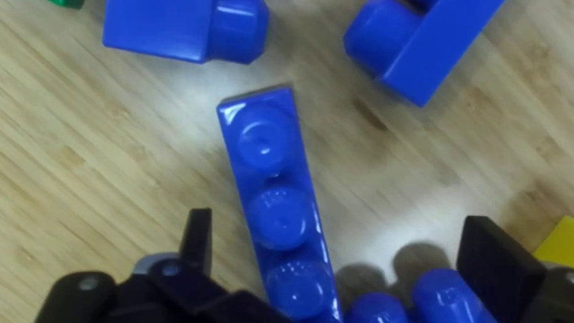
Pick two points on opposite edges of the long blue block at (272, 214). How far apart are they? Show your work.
Physical size: about 2.8 cm
Endpoints: (246, 220), (316, 204)
Size in the image = sqrt((316 - 246)^2 + (220 - 204)^2) = 72 px
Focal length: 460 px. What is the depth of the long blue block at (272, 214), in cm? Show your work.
Distance = focal length * physical size / size in the image = 460 * 2.8 / 72 = 17.9 cm
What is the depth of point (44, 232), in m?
0.212
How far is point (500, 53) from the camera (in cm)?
19.4
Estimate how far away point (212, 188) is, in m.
0.208
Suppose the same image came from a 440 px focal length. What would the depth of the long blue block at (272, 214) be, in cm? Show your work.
Distance = focal length * physical size / size in the image = 440 * 2.8 / 72 = 17.1 cm
